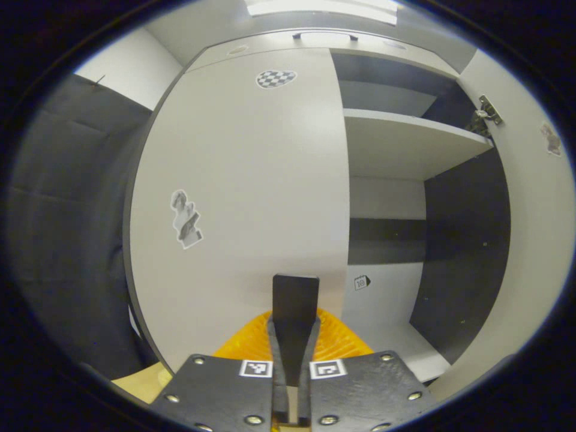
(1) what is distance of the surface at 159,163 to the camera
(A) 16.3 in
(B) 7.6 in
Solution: (B)
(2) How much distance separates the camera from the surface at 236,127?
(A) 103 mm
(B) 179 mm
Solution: (B)
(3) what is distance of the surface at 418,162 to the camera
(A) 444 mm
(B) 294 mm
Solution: (B)
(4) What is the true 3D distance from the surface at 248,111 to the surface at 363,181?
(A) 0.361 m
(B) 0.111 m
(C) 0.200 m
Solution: (A)
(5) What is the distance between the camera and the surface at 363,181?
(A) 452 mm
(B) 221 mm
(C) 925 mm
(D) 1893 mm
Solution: (A)
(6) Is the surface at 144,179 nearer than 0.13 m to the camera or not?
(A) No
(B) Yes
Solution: (A)
